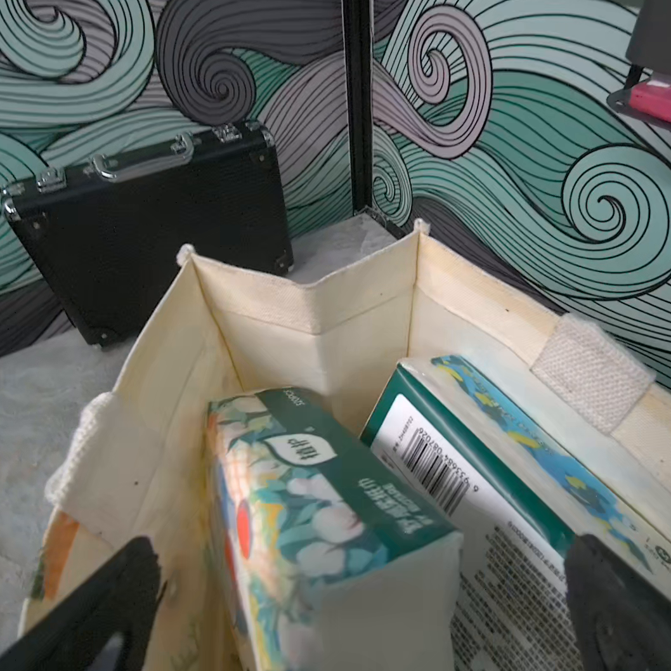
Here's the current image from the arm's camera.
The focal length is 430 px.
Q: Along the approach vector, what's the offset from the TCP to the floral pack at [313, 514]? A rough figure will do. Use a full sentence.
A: Moving straight along its axis, the tool tip reaches the level of the floral pack at [313, 514] after 4 centimeters.
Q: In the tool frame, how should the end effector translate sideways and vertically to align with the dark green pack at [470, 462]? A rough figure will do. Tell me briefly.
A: You'd move 5 centimeters to the right and 4 centimeters down.
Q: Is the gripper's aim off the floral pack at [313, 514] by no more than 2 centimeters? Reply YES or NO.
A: NO
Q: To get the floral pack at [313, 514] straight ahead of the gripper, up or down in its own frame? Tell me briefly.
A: Move the gripper down.
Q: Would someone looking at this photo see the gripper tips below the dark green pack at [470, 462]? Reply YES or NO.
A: YES.
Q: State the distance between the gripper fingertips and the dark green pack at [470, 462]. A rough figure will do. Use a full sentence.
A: From the fingertips, the distance to the dark green pack at [470, 462] comes to 9 centimeters.
